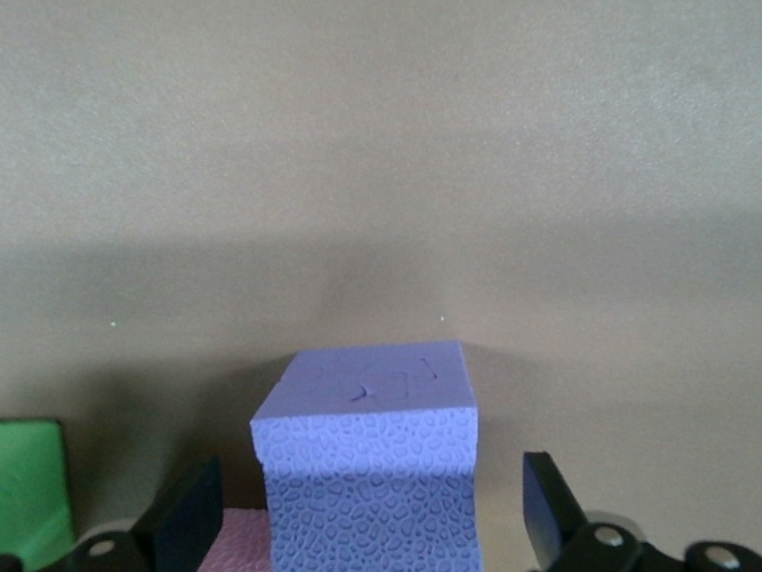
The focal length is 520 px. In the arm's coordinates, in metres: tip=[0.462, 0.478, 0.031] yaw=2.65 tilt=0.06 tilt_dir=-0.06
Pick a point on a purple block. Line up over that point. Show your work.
Purple block: pixel (372, 480)
Going straight down, the gripper lands at: (373, 463)
Error right in the image ≈ 0.004 m
Error up in the image ≈ 0.012 m (as if seen from straight overhead; perspective puts the point's pixel below the landing spot)
Image right, in the arm's axes = (cos(yaw), sin(yaw)) = (cos(2.65), sin(2.65)) = (-0.882, 0.472)
Image up, in the arm's axes = (-sin(yaw), cos(yaw)) = (-0.472, -0.882)
Move = error right × image right + error up × image up = 0.004 × (-0.882, 0.472) + 0.012 × (-0.472, -0.882) = (-0.009, -0.009) m
Target = tip + move = (0.462, 0.478) + (-0.009, -0.009) = (0.453, 0.469) m
Distance to move = √((-0.009)² + (-0.009)²) = 0.013 m
Already lined up (within 0.02 m)? 0.013 < 0.02, so yes
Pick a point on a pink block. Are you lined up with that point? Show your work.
Pink block: pixel (237, 550)
Going straight down, the gripper lands at: (373, 463)
Error right in the image ≈ -0.052 m
Error up in the image ≈ -0.044 m
Image right, in the arm's axes = (cos(yaw), sin(yaw)) = (cos(2.65), sin(2.65)) = (-0.882, 0.472)
Image up, in the arm's axes = (-sin(yaw), cos(yaw)) = (-0.472, -0.882)
Move = error right × image right + error up × image up = -0.052 × (-0.882, 0.472) + (-0.044) × (-0.472, -0.882) = (0.067, 0.014) m
Target = tip + move = (0.462, 0.478) + (0.067, 0.014) = (0.529, 0.492) m
Distance to move = √(0.067² + 0.014²) = 0.068 m
Lined up (within 0.02 m)? 0.068 ≥ 0.02, so no
